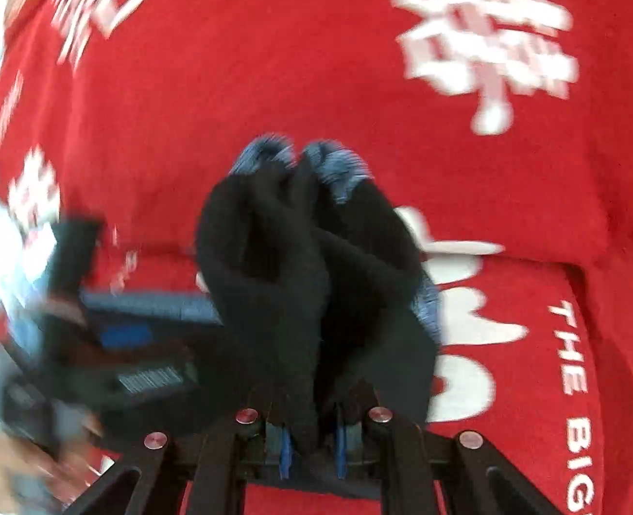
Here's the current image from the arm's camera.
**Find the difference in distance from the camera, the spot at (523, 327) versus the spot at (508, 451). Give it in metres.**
0.07

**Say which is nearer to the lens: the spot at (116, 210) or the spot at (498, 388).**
spot at (498, 388)

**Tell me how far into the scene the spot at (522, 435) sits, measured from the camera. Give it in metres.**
0.17

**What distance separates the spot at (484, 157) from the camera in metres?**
0.26

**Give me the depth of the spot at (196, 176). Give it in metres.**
0.31

